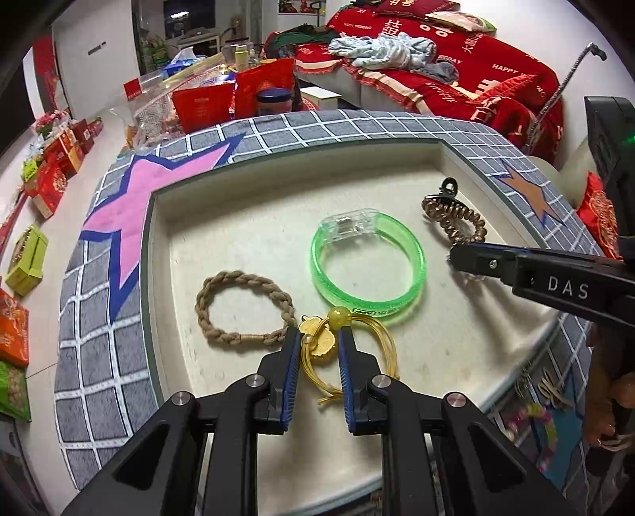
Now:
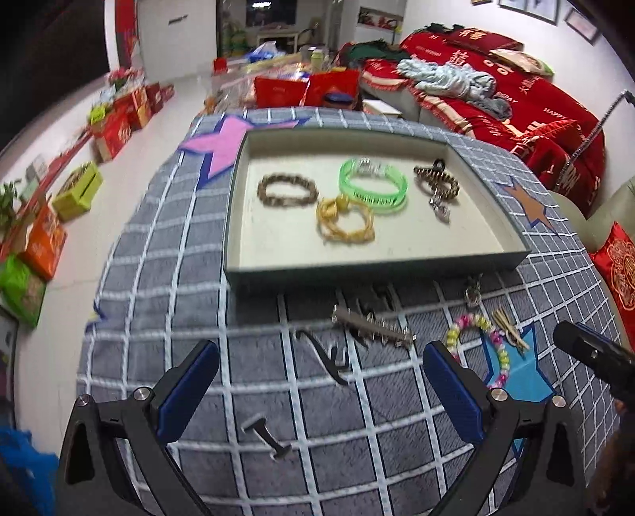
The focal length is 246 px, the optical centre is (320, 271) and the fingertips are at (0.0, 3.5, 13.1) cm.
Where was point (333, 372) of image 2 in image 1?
out of view
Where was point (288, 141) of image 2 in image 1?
[220, 191]
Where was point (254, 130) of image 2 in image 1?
[163, 187]
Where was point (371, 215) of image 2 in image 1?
[387, 332]
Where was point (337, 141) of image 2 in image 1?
[291, 173]
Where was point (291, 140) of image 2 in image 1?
[223, 188]
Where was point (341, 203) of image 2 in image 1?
[335, 323]
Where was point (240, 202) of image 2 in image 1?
[172, 342]
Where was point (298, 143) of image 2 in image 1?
[235, 189]
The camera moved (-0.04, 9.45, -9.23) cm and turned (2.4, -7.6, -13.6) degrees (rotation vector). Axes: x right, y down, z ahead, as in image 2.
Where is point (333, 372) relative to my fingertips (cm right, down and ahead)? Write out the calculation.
In image 1: out of view, so can't triangulate
Estimated depth ≈ 15.0 cm
Right of the camera ≈ 0.9 cm
Down from the camera ≈ 6.6 cm
From the fingertips = (right, down, depth) - fingertips = (0.9, 6.6, 15.0) - (0.0, 3.5, 13.1) = (0.9, 3.1, 1.9) cm
Would the fingertips close on that exact spot? no
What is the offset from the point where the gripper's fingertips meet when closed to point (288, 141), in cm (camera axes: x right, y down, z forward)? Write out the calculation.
In image 1: (220, 191)
Lens distortion: too large to triangulate
Estimated depth ≈ 27.4 cm
Right of the camera ≈ -4.0 cm
Down from the camera ≈ -16.3 cm
From the fingertips = (right, down, depth) - fingertips = (-4.0, -16.3, 27.4) - (0.0, 3.5, 13.1) = (-4.0, -19.8, 14.3) cm
Would the fingertips close on that exact spot? no
